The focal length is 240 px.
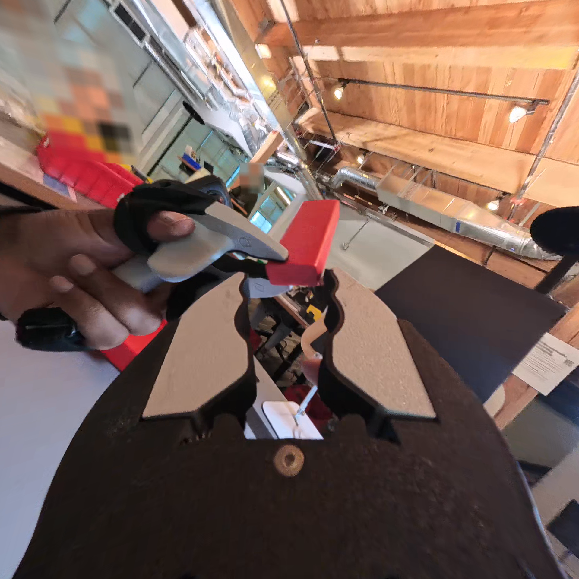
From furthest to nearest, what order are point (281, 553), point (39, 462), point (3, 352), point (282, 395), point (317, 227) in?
point (282, 395) > point (3, 352) > point (39, 462) > point (317, 227) > point (281, 553)

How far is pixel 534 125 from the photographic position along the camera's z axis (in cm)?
227.8

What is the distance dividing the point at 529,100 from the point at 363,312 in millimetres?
3329

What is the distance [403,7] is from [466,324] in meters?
3.22

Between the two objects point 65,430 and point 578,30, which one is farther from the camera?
point 578,30

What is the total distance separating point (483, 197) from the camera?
3441 millimetres

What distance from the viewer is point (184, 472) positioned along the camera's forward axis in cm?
4.8

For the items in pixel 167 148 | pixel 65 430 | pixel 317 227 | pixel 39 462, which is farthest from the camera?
pixel 167 148

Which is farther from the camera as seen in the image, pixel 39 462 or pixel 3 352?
pixel 3 352

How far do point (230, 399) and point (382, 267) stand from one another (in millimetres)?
5162

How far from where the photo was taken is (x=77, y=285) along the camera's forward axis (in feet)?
0.47

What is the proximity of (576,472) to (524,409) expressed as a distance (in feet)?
2.73

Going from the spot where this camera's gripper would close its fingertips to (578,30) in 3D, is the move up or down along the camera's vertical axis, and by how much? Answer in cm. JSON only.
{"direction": "up", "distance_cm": 157.1}

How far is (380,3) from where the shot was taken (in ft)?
7.59

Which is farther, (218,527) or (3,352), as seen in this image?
(3,352)

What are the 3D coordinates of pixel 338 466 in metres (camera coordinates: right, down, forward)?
(0.010, 0.035, 0.048)

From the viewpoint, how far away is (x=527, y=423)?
3.71 metres

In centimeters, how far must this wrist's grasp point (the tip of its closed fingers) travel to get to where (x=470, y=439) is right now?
10.7

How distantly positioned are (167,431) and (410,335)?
0.08 m

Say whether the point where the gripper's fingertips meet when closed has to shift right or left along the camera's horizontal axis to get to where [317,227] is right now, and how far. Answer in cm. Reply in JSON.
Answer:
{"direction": "right", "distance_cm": 1.9}

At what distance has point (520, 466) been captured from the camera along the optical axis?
3547 mm

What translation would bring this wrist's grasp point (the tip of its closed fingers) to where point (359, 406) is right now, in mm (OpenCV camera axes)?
(19, 40, -79)

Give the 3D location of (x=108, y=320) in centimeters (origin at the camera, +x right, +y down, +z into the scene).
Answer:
(-10.7, 1.8, 14.3)

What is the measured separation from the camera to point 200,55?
4.53 metres

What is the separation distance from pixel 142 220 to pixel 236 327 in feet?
0.34

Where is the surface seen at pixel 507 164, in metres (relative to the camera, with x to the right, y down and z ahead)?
(2.312, -1.329, 2.577)

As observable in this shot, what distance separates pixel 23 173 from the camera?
1.733 feet
